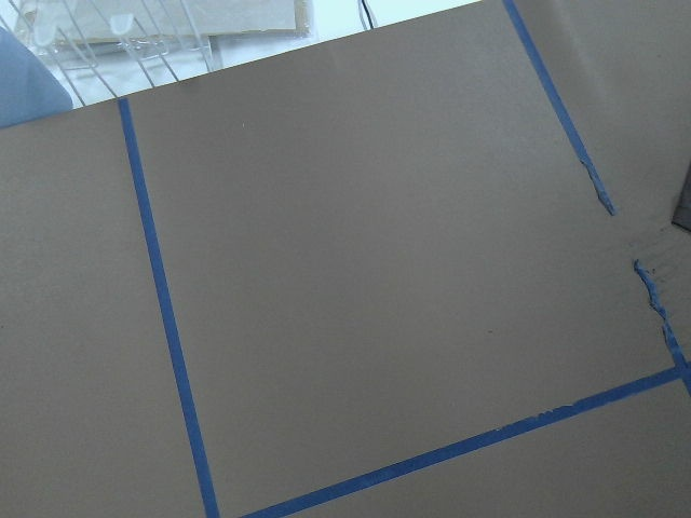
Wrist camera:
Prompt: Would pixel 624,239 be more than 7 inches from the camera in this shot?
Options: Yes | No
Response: Yes

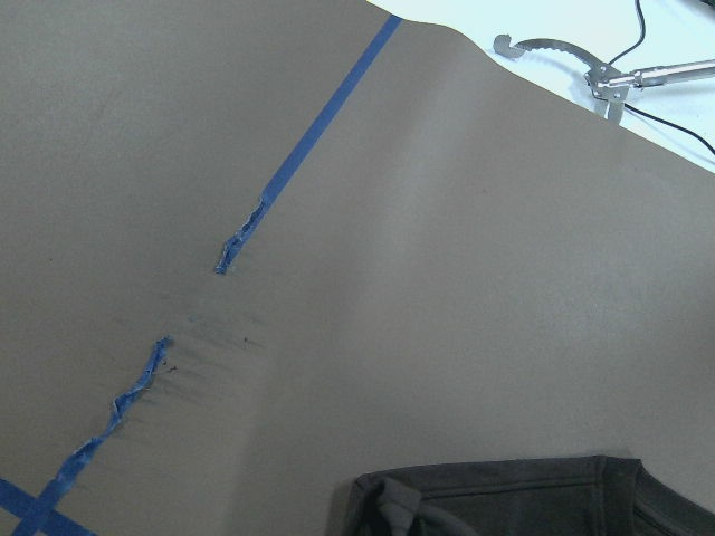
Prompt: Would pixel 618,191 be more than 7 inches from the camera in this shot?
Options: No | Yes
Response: Yes

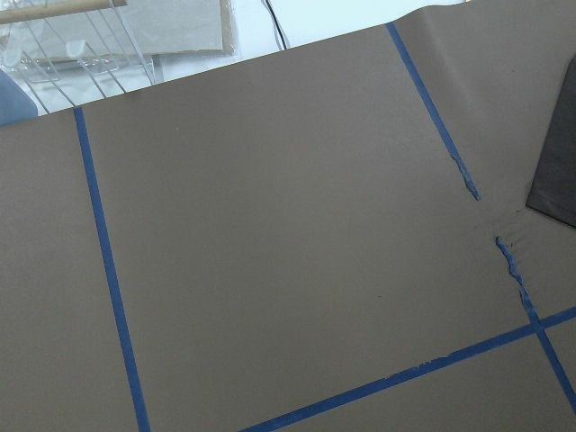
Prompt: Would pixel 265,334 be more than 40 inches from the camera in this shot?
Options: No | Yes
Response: No

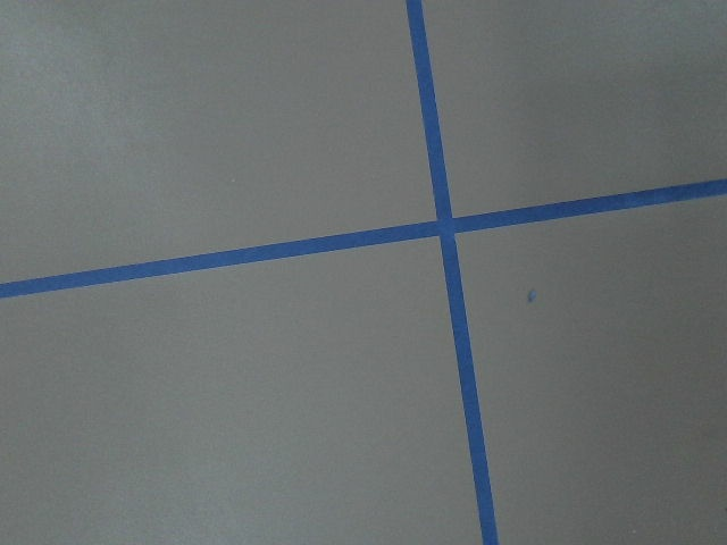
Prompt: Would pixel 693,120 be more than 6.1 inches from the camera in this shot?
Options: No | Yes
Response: Yes

